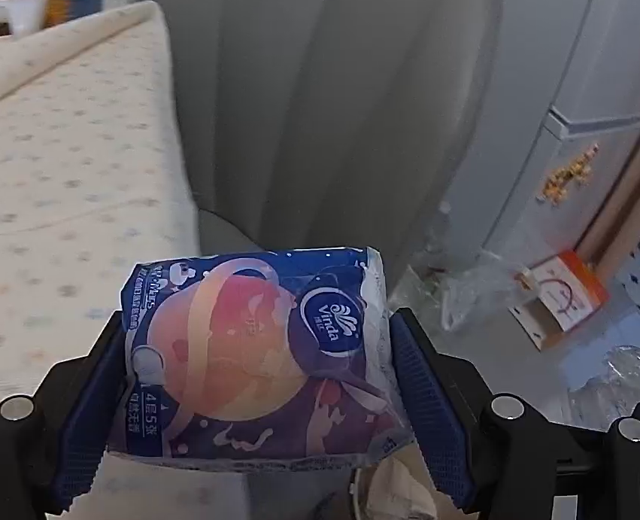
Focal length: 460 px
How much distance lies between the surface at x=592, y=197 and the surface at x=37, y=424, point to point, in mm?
About 1310 millimetres apart.
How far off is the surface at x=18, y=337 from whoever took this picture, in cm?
It's roughly 18.8 centimetres from the lens.
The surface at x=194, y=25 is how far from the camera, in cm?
That's 52.7 centimetres.
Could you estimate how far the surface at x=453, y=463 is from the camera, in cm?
7.5 centimetres, roughly.
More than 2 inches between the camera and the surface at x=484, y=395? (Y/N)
Y
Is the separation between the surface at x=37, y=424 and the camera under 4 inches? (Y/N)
Y
